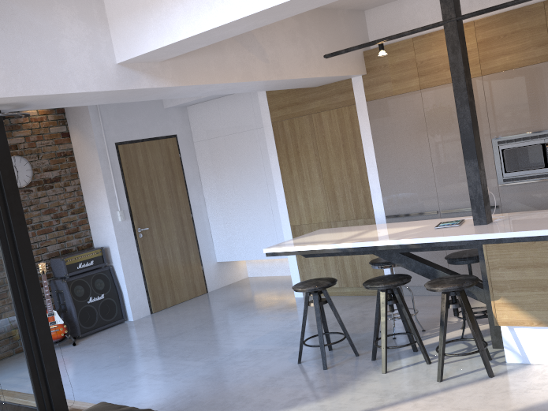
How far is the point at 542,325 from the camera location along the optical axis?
440cm

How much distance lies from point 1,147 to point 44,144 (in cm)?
386

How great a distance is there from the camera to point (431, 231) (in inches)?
198

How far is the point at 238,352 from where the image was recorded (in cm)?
614

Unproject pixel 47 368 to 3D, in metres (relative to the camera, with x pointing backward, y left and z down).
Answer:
(-4.55, 1.49, 1.07)

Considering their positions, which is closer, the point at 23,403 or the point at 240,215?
the point at 23,403

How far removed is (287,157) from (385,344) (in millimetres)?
3225

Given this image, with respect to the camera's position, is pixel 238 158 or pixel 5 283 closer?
pixel 5 283

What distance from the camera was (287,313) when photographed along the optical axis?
726 cm

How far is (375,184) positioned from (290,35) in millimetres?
1829

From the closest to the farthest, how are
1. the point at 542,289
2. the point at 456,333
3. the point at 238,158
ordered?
the point at 542,289 → the point at 456,333 → the point at 238,158

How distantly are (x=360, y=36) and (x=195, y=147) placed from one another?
3.23 m

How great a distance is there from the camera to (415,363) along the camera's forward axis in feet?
16.4

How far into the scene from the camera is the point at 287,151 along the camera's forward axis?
769 cm

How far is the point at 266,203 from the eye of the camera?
28.6ft

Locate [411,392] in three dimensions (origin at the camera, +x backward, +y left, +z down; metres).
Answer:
(-4.46, -0.89, 1.20)

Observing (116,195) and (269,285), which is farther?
(269,285)

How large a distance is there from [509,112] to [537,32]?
681 mm

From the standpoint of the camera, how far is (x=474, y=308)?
559 cm

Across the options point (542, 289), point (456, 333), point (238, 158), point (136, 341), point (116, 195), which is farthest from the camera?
point (238, 158)

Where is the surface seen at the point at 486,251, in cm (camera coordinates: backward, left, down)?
(-455, -139, 30)

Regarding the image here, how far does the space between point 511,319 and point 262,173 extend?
182 inches

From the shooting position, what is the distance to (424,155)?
665 cm
